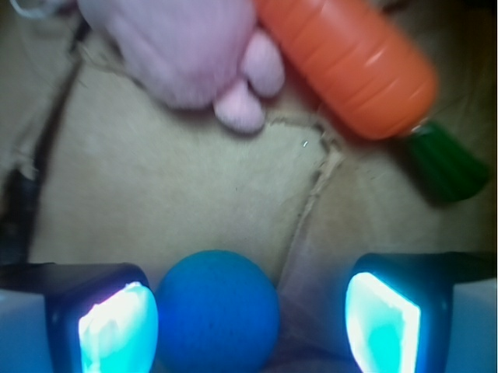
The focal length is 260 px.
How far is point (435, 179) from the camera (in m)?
0.08
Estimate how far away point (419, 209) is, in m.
0.10
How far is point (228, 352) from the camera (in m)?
0.07
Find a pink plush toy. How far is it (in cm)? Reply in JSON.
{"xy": [178, 46], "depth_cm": 7.0}
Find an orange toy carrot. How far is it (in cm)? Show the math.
Pixel: (350, 61)
Endpoints: (341, 119), (416, 47)
Size in the image = √((416 - 341)² + (119 - 47)²) = 104 px
Actual size ≈ 2.9 cm
Depth = focal length · actual size / size in the image = 260 · 2.9 / 104 = 7.2 cm
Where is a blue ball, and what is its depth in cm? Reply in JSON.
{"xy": [219, 310], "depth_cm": 7.0}
